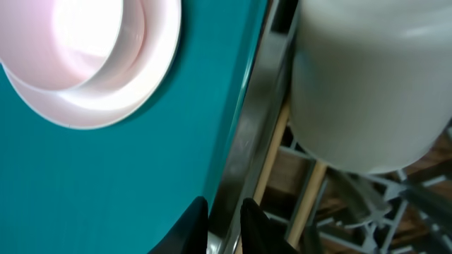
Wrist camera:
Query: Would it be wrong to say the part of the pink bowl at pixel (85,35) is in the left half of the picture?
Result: no
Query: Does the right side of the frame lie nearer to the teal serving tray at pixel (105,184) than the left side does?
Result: no
